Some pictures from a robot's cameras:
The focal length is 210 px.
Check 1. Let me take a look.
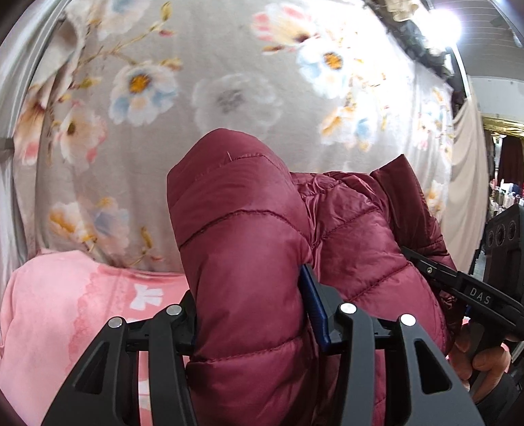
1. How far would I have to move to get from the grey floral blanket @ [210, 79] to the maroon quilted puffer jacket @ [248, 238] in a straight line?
442 mm
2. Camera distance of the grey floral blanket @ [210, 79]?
389 mm
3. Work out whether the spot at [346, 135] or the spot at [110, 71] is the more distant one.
the spot at [346, 135]
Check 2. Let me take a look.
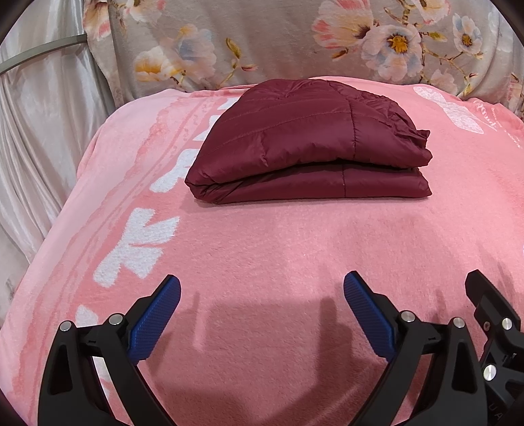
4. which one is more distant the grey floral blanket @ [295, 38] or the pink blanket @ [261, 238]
the grey floral blanket
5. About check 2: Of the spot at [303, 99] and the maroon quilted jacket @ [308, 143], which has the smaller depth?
the maroon quilted jacket @ [308, 143]
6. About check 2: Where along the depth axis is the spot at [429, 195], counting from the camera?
162 mm
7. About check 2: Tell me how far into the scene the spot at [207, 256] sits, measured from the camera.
178 mm
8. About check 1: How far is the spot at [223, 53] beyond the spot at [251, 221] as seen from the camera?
269 mm
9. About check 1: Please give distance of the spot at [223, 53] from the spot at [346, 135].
444 mm
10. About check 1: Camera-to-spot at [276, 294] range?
86 mm
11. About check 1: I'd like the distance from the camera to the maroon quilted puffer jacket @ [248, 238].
94 mm
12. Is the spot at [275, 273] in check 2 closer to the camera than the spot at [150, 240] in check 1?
yes
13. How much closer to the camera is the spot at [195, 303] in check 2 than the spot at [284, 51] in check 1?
265 mm
